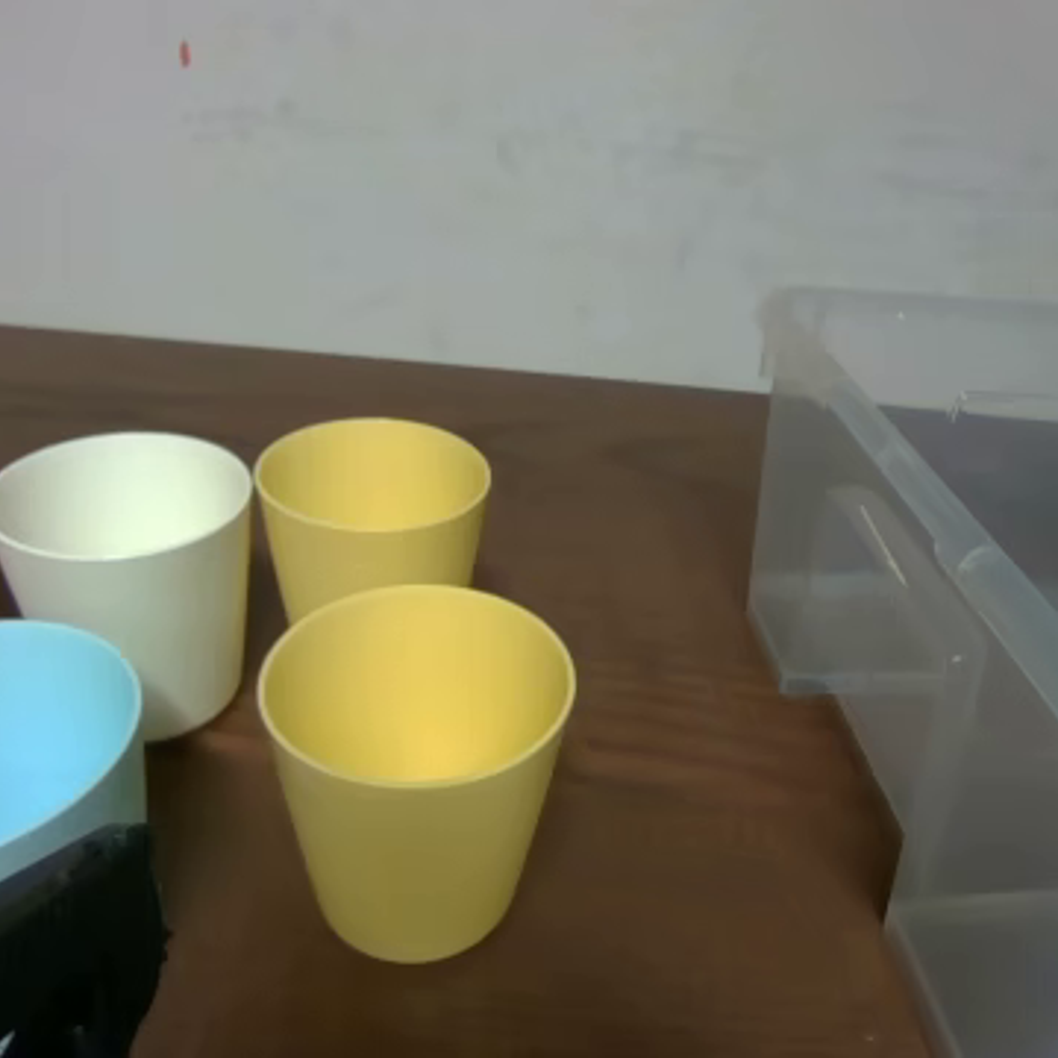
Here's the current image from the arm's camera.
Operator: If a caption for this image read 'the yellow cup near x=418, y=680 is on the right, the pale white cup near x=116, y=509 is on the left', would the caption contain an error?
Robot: no
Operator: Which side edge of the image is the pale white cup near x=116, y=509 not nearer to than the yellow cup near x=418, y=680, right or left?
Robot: right
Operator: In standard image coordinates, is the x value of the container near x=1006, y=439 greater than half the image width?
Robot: yes
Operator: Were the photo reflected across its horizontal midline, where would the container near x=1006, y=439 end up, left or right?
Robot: right
